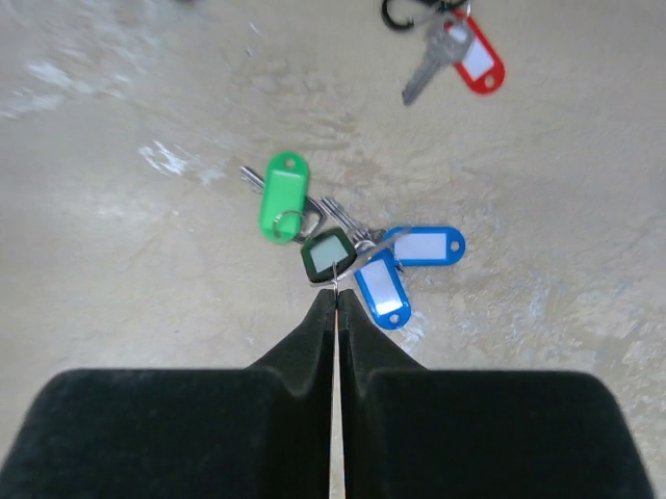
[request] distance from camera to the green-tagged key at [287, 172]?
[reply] Roughly 21.9 centimetres.
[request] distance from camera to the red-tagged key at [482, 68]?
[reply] Roughly 22.4 centimetres.
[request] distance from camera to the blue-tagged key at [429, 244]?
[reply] Roughly 22.8 centimetres.
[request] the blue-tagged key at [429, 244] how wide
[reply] Roughly 2.2 centimetres.
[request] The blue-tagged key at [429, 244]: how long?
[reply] Roughly 4.2 centimetres.
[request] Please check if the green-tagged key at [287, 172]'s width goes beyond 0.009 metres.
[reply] Yes.
